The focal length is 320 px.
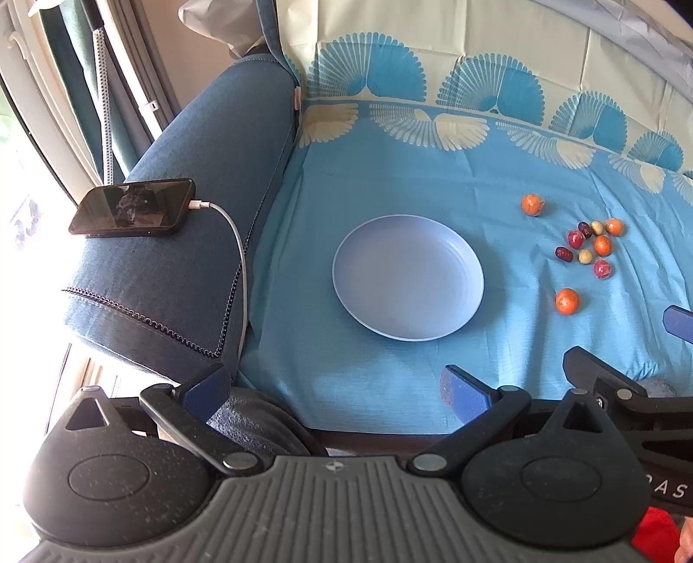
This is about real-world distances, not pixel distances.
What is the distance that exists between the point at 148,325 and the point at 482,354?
360 millimetres

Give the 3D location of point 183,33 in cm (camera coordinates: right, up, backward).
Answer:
(-44.7, 74.5, -63.6)

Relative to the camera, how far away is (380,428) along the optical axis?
325 millimetres

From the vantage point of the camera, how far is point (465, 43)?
1.587ft

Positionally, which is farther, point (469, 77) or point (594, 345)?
point (469, 77)

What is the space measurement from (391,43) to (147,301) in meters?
0.64

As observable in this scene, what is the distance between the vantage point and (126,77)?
1.680 ft

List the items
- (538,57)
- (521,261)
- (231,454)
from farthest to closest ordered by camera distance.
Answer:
(538,57), (521,261), (231,454)

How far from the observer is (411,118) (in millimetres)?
616

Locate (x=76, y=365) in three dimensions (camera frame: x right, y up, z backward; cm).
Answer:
(-85.1, -24.7, -77.6)

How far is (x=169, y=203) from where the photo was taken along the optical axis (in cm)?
29.6

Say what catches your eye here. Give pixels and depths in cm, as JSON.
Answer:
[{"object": "phone", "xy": [131, 208], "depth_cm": 29.1}, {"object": "pale blue plate", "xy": [368, 298], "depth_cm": 39.5}, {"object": "blue sofa armrest", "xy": [186, 242], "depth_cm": 30.0}]

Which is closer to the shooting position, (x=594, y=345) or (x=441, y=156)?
(x=594, y=345)

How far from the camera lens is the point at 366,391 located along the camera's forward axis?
1.131 feet

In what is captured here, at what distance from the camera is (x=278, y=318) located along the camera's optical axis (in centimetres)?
37.8

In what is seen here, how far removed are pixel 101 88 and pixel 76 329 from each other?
56.9cm

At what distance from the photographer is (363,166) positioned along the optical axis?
0.55 metres

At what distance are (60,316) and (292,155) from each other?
49.8 cm
